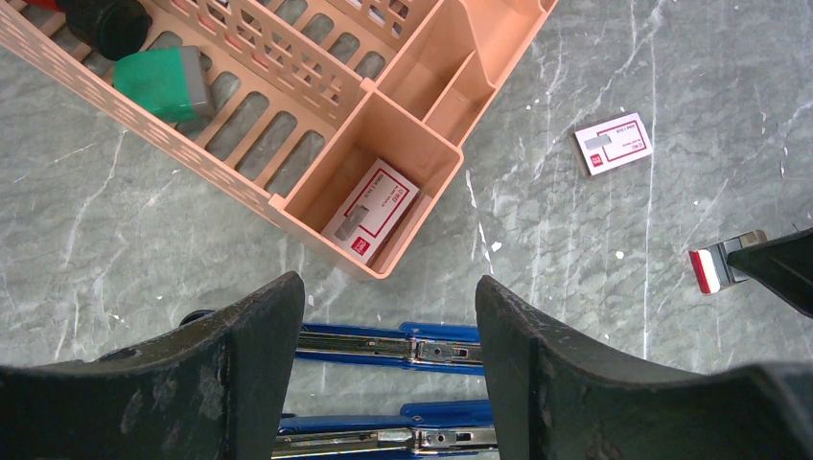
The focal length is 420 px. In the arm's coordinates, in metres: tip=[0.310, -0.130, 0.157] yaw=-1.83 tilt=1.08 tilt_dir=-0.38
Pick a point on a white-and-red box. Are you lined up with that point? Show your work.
White-and-red box: pixel (371, 211)
Where the gripper would land, going straight down: (349, 293)
Gap right in the picture ≈ 0.011 m
Gap up in the picture ≈ 0.057 m
Picture right, in the arm's axes = (cos(yaw), sin(yaw)) = (cos(-1.83), sin(-1.83)) = (-0.256, -0.967)
Picture up, in the arm's axes = (-sin(yaw), cos(yaw)) = (0.967, -0.256)
Move = gap right × picture right + gap up × picture up = 0.011 × (-0.256, -0.967) + 0.057 × (0.967, -0.256) = (0.052, -0.025) m
Target = tip + move = (0.310, -0.130) + (0.052, -0.025) = (0.362, -0.155) m
Distance to move = √(0.052² + (-0.025)²) = 0.058 m
Lined up (within 0.02 m)? 0.058 ≥ 0.02, so no
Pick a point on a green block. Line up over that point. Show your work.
Green block: pixel (159, 79)
Where the gripper would land, going straight down: (349, 293)
Gap right in the picture ≈ -0.127 m
Gap up in the picture ≈ 0.130 m
Picture right, in the arm's axes = (cos(yaw), sin(yaw)) = (cos(-1.83), sin(-1.83)) = (-0.256, -0.967)
Picture up, in the arm's axes = (-sin(yaw), cos(yaw)) = (0.967, -0.256)
Move = gap right × picture right + gap up × picture up = -0.127 × (-0.256, -0.967) + 0.130 × (0.967, -0.256) = (0.158, 0.090) m
Target = tip + move = (0.310, -0.130) + (0.158, 0.090) = (0.468, -0.040) m
Distance to move = √(0.158² + 0.090²) = 0.182 m
Lined up before the move (within 0.02 m)? 0.182 ≥ 0.02, so no
